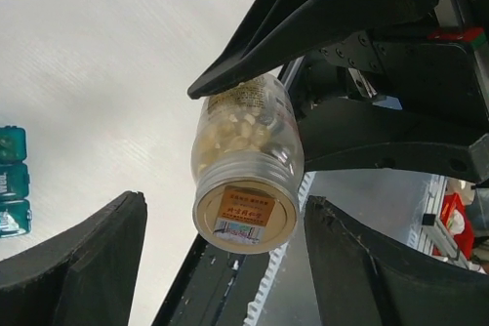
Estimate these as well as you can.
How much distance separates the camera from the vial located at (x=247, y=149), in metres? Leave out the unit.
0.149
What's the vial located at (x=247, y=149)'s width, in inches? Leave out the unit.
1.9
